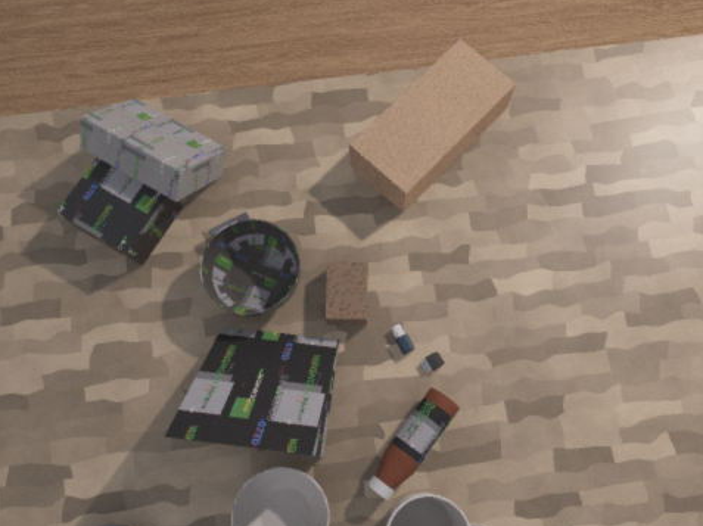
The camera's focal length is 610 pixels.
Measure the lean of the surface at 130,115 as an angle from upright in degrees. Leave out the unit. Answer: 50
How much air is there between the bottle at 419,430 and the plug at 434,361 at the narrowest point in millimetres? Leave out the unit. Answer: 23
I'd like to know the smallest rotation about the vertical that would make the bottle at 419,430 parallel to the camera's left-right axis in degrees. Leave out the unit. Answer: 53
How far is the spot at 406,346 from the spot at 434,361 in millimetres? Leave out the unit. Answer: 39
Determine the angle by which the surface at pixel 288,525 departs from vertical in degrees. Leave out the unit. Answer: 90
